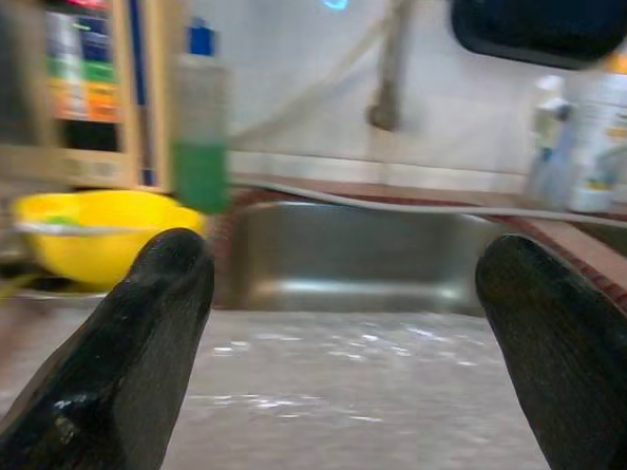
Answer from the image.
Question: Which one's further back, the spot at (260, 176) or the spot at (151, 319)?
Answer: spot at (260, 176)

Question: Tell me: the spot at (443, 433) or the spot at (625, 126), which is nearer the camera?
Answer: spot at (443, 433)

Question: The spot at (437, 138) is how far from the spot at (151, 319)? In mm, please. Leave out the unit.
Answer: 664

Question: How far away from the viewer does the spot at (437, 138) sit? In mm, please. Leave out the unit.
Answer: 672

